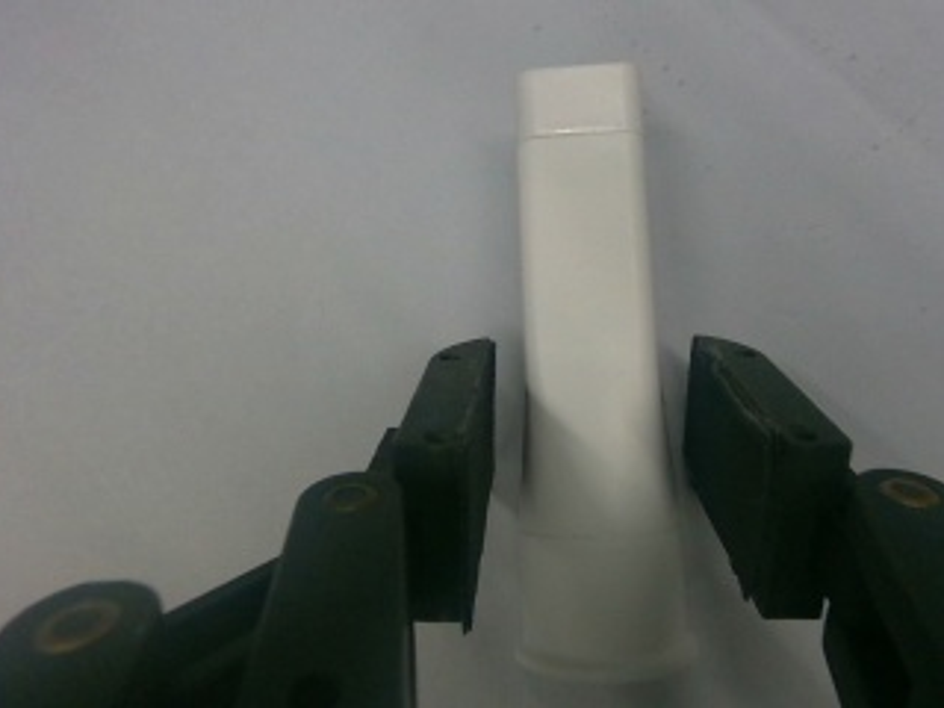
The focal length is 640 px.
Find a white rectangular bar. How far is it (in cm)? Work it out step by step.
Location: (591, 367)
Endpoints: (526, 374), (659, 374)
Apparent size = 659 - 526 = 133 px
True size ≈ 1.7 cm
Depth = focal length · true size / apparent size = 640 · 1.7 / 133 = 8.2 cm
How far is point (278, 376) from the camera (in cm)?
11.8
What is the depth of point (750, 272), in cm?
11.3
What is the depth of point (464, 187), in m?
0.118
